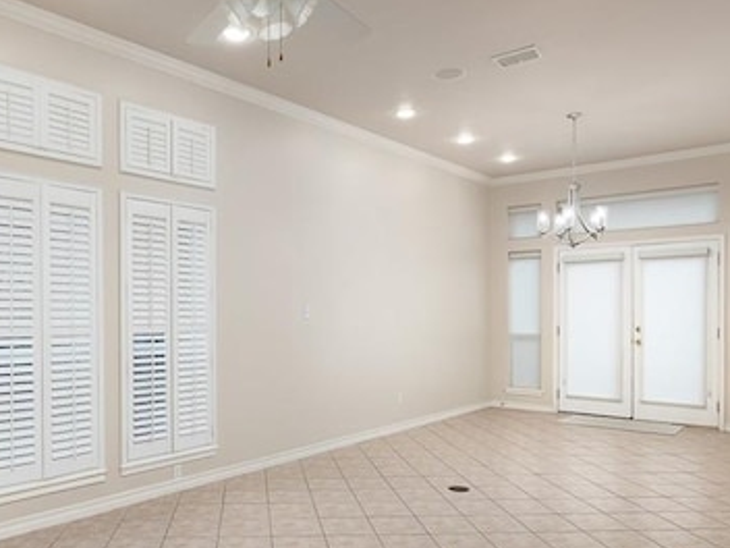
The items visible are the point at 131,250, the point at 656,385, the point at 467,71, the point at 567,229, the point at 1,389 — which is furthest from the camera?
the point at 656,385

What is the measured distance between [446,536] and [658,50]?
377cm

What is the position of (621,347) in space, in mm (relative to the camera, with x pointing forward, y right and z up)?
(8116, 3151, -978)

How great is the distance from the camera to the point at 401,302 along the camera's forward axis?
7.11 m

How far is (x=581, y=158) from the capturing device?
812 centimetres

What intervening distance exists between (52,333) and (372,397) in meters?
3.70

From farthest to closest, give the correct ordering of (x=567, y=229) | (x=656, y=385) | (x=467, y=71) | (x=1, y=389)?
(x=656, y=385) → (x=567, y=229) → (x=467, y=71) → (x=1, y=389)

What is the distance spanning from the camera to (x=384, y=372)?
6745 mm

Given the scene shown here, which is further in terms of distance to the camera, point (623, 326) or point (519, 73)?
point (623, 326)

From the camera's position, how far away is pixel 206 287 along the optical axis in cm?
465

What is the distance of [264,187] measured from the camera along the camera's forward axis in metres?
5.32

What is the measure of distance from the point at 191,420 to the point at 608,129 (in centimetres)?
522

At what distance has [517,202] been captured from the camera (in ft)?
29.5

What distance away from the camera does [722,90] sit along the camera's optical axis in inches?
232

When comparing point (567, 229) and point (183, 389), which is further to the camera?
point (567, 229)

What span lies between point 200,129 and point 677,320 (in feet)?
20.1

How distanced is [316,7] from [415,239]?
483 cm

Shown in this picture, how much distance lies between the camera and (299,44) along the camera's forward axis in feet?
14.3

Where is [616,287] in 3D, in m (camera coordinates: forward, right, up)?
(8.23, 3.11, -0.22)

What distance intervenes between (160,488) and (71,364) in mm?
1204

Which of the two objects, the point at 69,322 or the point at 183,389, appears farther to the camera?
the point at 183,389

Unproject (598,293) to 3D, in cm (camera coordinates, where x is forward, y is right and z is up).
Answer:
(833, 293, -31)

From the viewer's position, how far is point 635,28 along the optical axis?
14.8ft
